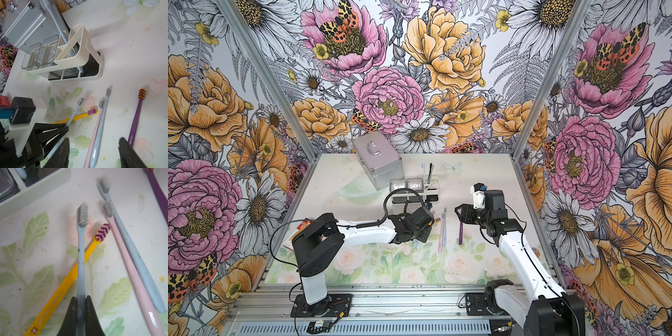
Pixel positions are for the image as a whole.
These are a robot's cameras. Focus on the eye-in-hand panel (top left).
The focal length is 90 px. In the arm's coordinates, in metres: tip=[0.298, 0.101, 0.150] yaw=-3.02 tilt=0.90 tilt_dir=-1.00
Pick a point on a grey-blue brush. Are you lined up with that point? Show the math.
Grey-blue brush: pixel (61, 33)
Going straight down, the gripper lands at: (124, 130)
Offset right in the picture ≈ -0.110 m
Offset up in the picture ≈ 0.208 m
Picture right, in the arm's axes = (cos(yaw), sin(yaw)) = (cos(-3.02), sin(-3.02)) = (-0.993, -0.121)
Picture up, in the arm's axes = (-sin(yaw), cos(yaw)) = (0.121, -0.993)
Move = offset right · picture right + offset up · picture up = -0.110 · (-0.993, -0.121) + 0.208 · (0.121, -0.993) = (0.134, -0.193) m
Goal = tip + move = (0.298, 0.101) + (0.134, -0.193) = (0.432, -0.092) m
Distance to move = √(0.134² + (-0.193)²) = 0.235 m
Lined up (within 0.02 m)? 0.235 ≥ 0.02, so no
